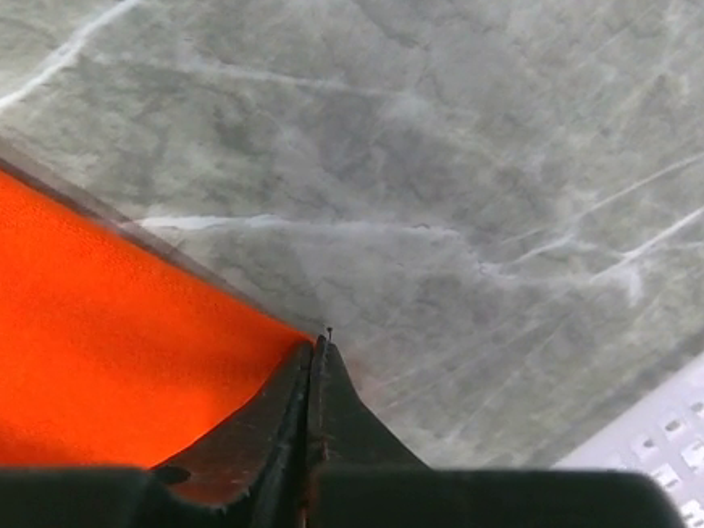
Camera-wise, point (612, 165) or point (21, 26), which is closer?
Answer:
Point (21, 26).
Can you estimate how far point (312, 276) is from point (612, 165)?
Answer:
7.3 cm.
How much distance separates the camera from point (512, 325)?
Answer:
17.1 cm.
So how far away from us is point (312, 276) in this picture?
Answer:
13.7 cm.
Distance of point (509, 443) from the lens?
Answer:
20.9 cm.
Quick one: depth of point (553, 427)?
Answer:
21.3 cm.
How far into the scene is point (661, 480), counting from the camera?
Answer:
18.4 cm.
How far off is point (512, 325) from point (553, 427)?
Answer:
6.2 cm.
